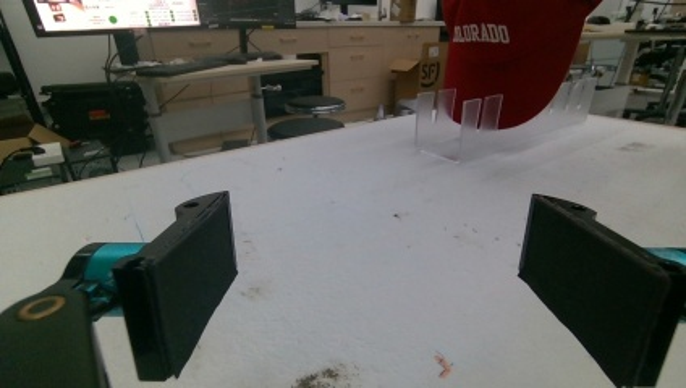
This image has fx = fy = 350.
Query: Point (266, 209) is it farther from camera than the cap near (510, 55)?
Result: Nope.
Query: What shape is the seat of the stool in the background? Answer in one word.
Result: Round
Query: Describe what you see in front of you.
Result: Your two black gripper fingers are open over a smudged white tabletop, with a red cap resting on a clear slotted plastic holder and a cluttered lab with desks, drawers and monitors behind it.
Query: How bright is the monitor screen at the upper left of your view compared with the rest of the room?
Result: Brighter than most of the room
